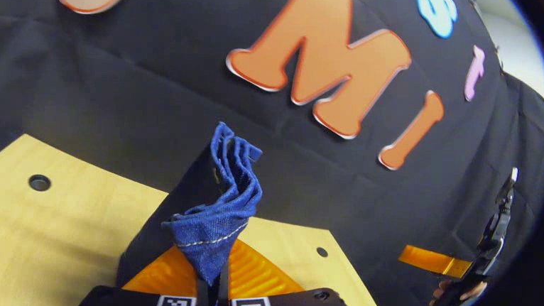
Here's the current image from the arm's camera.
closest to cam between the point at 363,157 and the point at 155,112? The point at 155,112.
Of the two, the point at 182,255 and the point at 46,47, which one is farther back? The point at 46,47.
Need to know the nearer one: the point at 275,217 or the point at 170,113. The point at 170,113.
